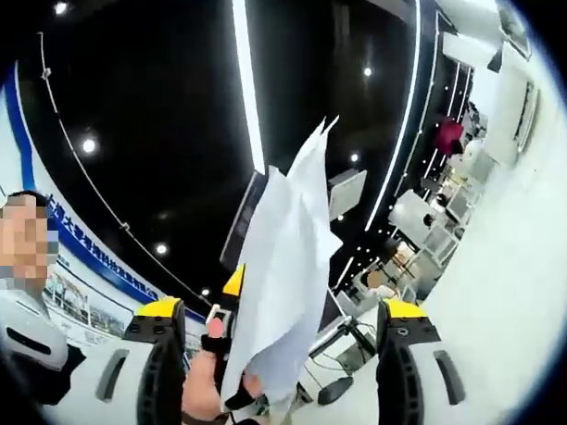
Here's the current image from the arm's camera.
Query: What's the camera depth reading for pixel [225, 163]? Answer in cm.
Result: About 223 centimeters.
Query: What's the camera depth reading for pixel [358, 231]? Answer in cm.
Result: About 521 centimeters.
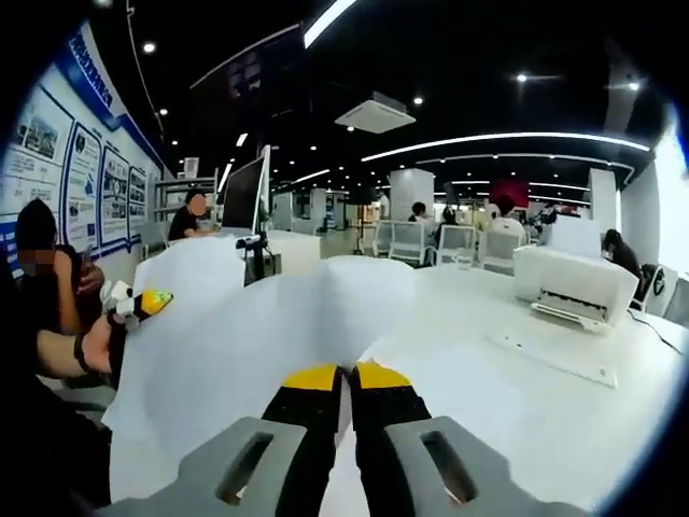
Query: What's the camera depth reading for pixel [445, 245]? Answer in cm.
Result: About 262 centimeters.
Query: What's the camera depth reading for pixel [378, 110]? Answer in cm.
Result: About 261 centimeters.
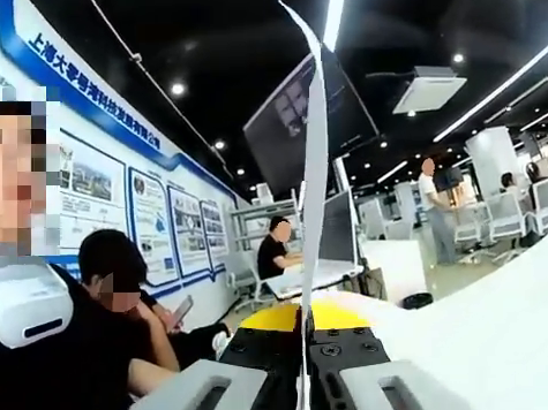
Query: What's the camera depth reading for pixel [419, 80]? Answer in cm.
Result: About 225 centimeters.
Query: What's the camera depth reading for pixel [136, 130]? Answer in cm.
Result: About 209 centimeters.
